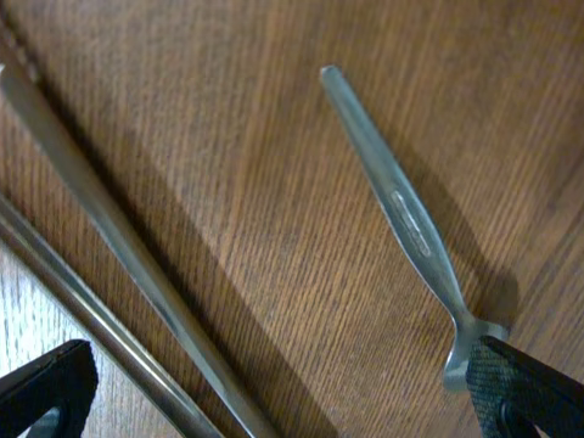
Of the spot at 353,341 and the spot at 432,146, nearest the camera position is the spot at 432,146.
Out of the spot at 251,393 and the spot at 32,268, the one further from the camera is the spot at 251,393.
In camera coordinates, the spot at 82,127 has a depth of 114 mm.
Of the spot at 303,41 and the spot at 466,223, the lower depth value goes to the spot at 303,41.
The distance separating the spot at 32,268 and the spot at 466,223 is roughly 145 mm.
